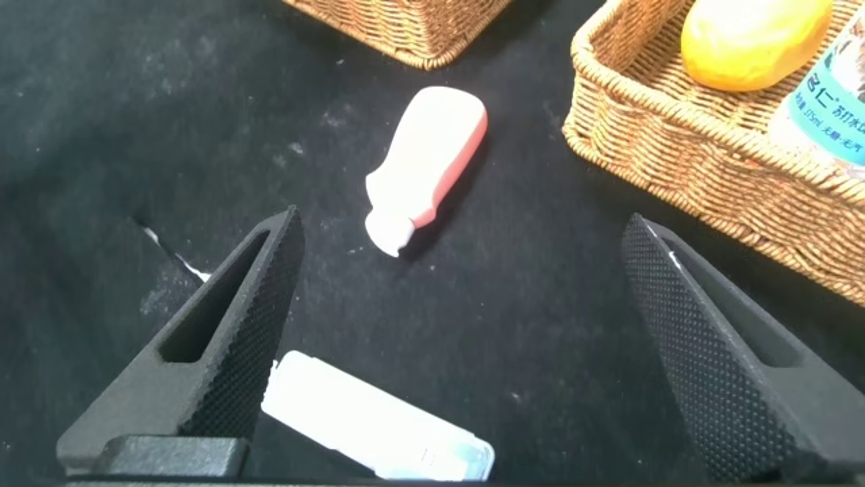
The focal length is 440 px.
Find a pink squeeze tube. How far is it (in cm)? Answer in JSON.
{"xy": [442, 123], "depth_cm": 28.0}
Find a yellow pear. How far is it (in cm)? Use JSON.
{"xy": [752, 39], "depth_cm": 23.2}
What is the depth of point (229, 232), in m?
0.310
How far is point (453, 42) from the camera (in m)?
0.337
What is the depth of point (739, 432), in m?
0.073
